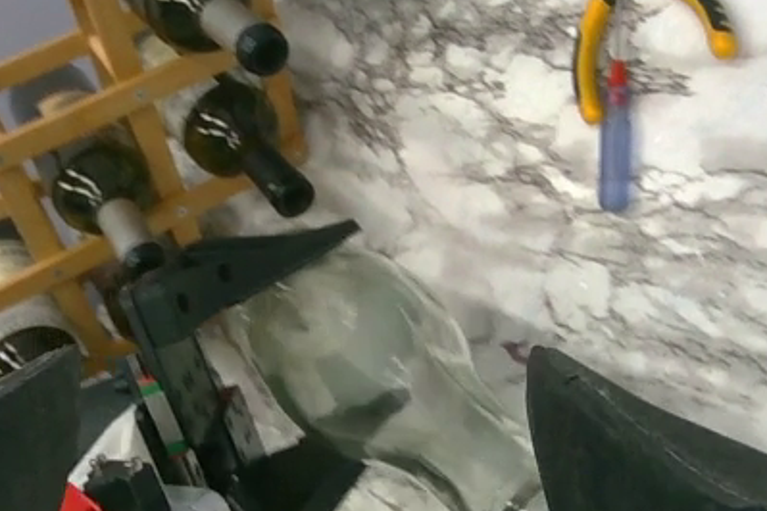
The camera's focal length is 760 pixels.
**Question:** Would the centre of the photo get closer to the wine bottle at column 231, row 135 if the wine bottle at column 231, row 135 were nudged slightly rightward?
**Answer:** yes

**Question:** Were the photo printed and hung upside down on a wall, which of the wine bottle at column 231, row 135 or the black cap at column 260, row 52 would be seen nearer the ceiling?
**Answer:** the wine bottle

**Question:** After spinning the image half a turn, is the black cap at column 260, row 52 on the left-hand side?
**Answer:** no

**Question:** Compared with the wine bottle at column 231, row 135, does the black cap at column 260, row 52 have more room between it and the photo's bottom edge?
**Answer:** yes

